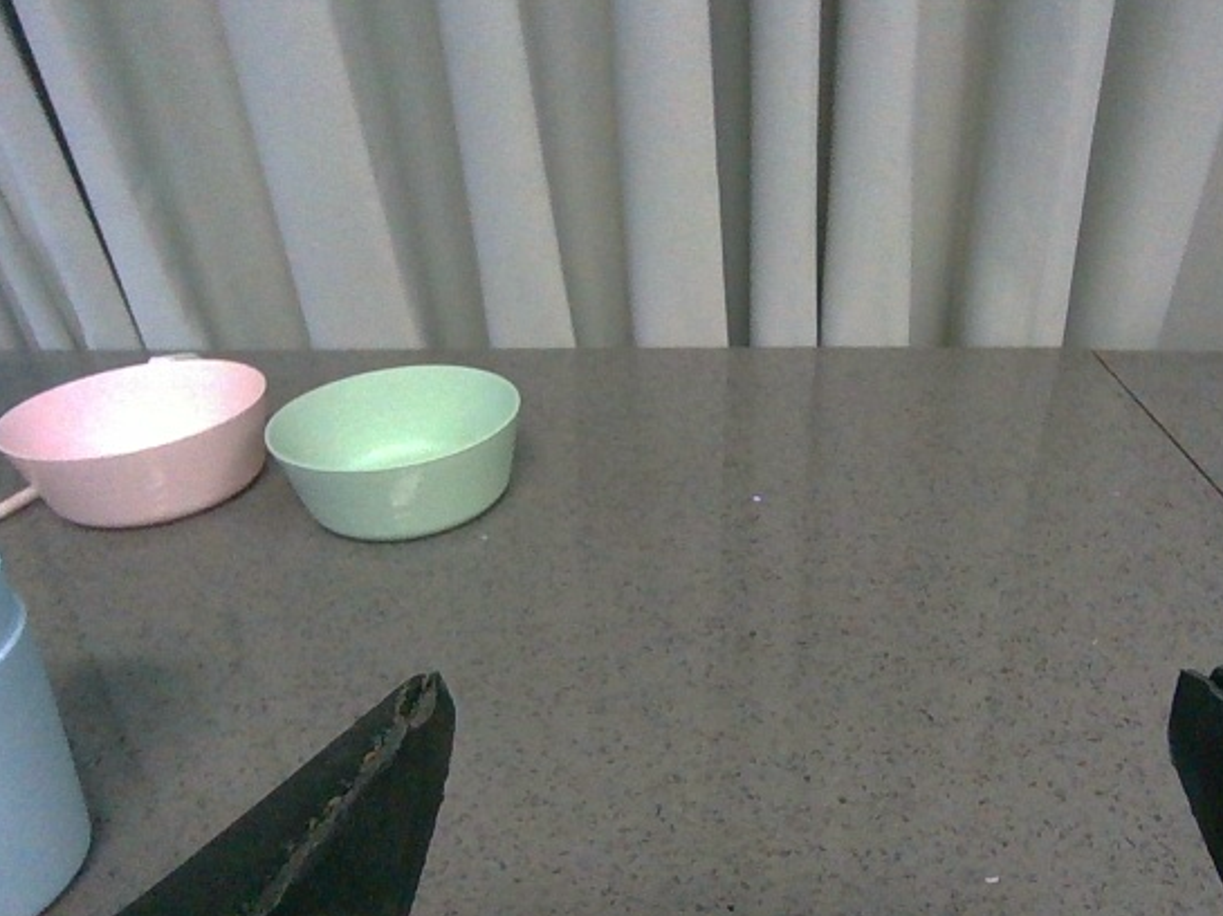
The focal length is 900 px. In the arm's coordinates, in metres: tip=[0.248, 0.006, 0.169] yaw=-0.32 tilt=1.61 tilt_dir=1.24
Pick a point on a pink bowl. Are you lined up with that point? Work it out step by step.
Pink bowl: pixel (126, 468)
Where the gripper would land, going straight down: below the picture
Gap right in the picture ≈ -0.278 m
Gap up in the picture ≈ 0.283 m
Picture right, in the arm's axes = (cos(yaw), sin(yaw)) = (cos(-0.32), sin(-0.32)) = (0.949, -0.315)
Picture up, in the arm's axes = (-sin(yaw), cos(yaw)) = (0.315, 0.949)
Move = gap right × picture right + gap up × picture up = -0.278 × (0.949, -0.315) + 0.283 × (0.315, 0.949) = (-0.175, 0.356) m
Target = tip + move = (0.248, 0.006) + (-0.175, 0.356) = (0.073, 0.362) m
Distance to move = √((-0.175)² + 0.356²) = 0.397 m
Lined up (within 0.02 m)? 0.397 ≥ 0.02, so no
